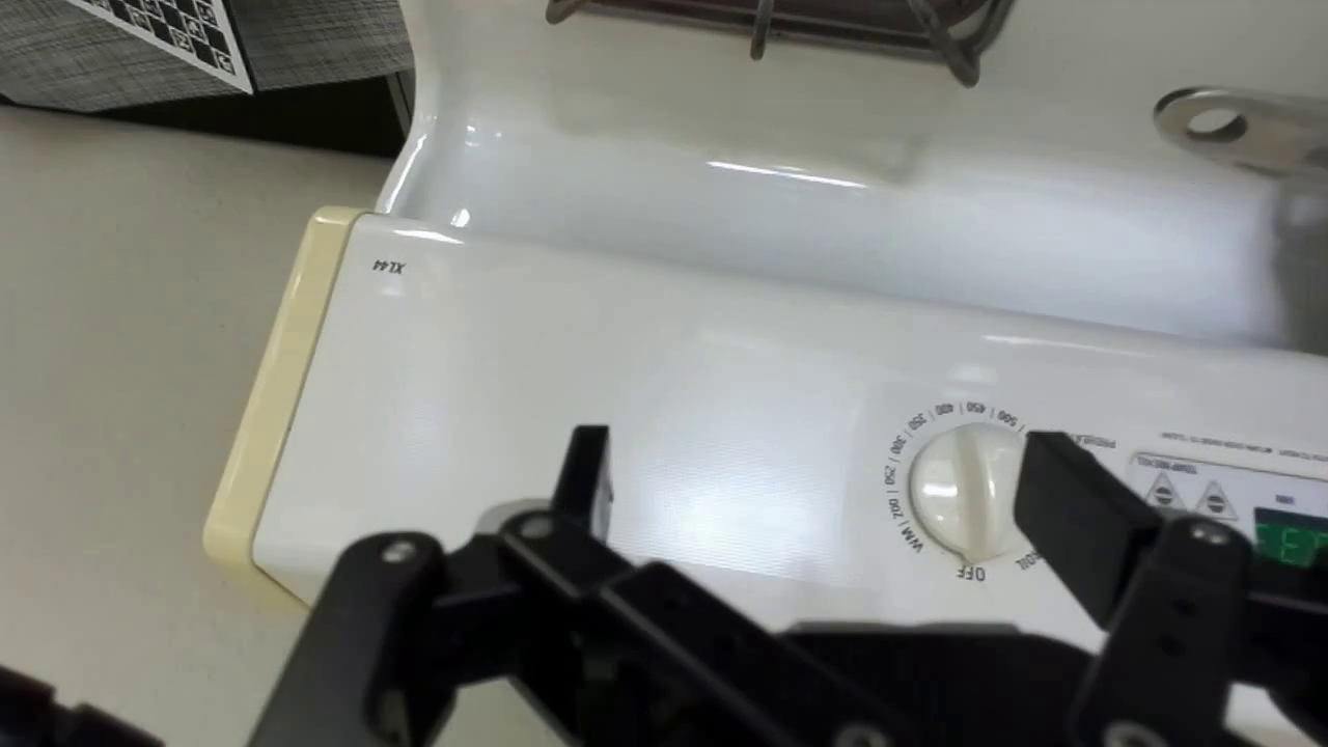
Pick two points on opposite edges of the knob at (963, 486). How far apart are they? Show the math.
True span ≈ 5.0 cm
Endpoints: (956, 553), (970, 424)
Span in the image = √((970 − 956)² + (553 − 424)²) = 130 px
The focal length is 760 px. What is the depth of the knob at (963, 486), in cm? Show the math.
Distance = focal length × true span / span in the image = 760 × 5.0 / 130 = 29.2 cm
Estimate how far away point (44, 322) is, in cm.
60.3
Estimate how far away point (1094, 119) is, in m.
0.393
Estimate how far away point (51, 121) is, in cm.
69.8
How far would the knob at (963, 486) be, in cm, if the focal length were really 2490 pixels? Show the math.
Distance = focal length × true span / span in the image = 2490 × 5.0 / 130 = 95.8 cm
